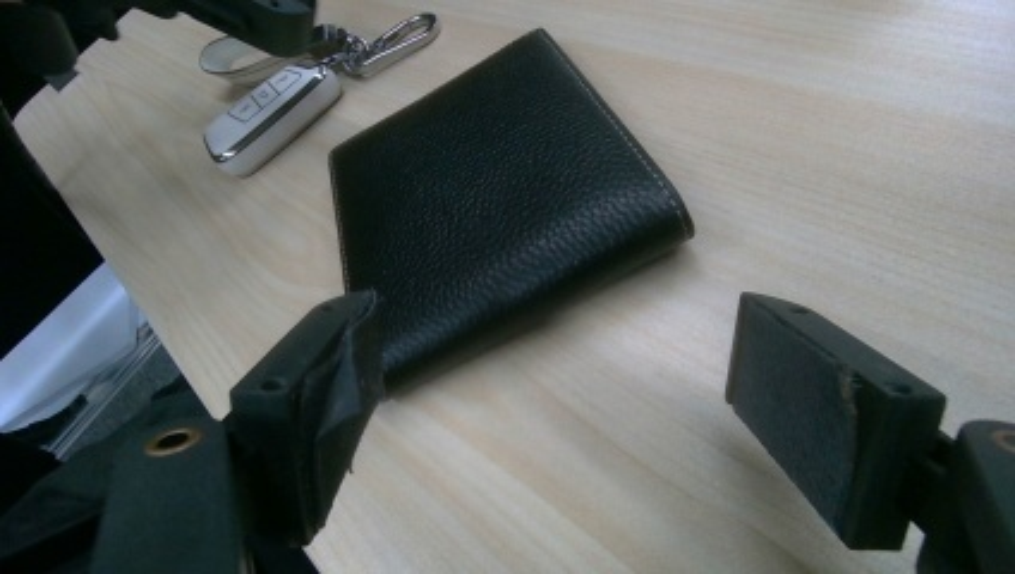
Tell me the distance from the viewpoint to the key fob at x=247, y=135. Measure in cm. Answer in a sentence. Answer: The z-distance from the camera to the key fob at x=247, y=135 is 22.9 centimeters.
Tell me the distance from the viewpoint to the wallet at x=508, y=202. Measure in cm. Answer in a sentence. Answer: The z-distance from the camera to the wallet at x=508, y=202 is 15.5 centimeters.
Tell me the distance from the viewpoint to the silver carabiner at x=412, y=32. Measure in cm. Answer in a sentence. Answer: The z-distance from the camera to the silver carabiner at x=412, y=32 is 24.9 centimeters.
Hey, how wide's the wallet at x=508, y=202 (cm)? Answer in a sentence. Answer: A grasp on the wallet at x=508, y=202 requires a jaw opening of about 9.8 centimeters.
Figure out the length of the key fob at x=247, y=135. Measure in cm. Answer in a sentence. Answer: At its longest, the key fob at x=247, y=135 measures roughly 6.4 centimeters.
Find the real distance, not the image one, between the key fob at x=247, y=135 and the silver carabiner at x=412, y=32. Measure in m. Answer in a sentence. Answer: distance from the key fob at x=247, y=135 to the silver carabiner at x=412, y=32 is roughly 0.091 meters
